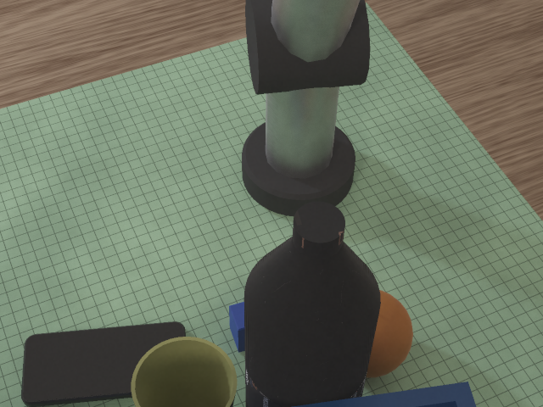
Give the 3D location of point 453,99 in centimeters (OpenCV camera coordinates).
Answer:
(41.9, -23.9, 205.4)

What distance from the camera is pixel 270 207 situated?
2.965 feet

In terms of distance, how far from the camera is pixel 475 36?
7.186 ft

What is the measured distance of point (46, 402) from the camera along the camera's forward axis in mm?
770

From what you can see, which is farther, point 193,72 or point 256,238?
point 193,72

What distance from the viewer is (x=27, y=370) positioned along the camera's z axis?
0.787 metres

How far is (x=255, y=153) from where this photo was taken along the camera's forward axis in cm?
91.4

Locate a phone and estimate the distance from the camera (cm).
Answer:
[87, 362], 79.3 cm

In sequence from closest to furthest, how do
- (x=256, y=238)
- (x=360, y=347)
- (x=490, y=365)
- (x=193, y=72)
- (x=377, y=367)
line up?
(x=360, y=347)
(x=377, y=367)
(x=490, y=365)
(x=256, y=238)
(x=193, y=72)

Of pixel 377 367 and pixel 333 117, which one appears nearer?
pixel 377 367

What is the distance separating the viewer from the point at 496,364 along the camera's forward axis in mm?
807

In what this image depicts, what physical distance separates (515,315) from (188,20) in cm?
154.4

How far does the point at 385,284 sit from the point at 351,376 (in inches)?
11.00

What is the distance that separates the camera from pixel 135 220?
2.962ft

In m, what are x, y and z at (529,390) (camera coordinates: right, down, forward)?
(0.228, 0.166, 0.791)

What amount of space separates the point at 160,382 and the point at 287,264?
241 millimetres

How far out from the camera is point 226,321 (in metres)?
0.830

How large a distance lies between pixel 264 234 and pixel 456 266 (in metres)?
0.191
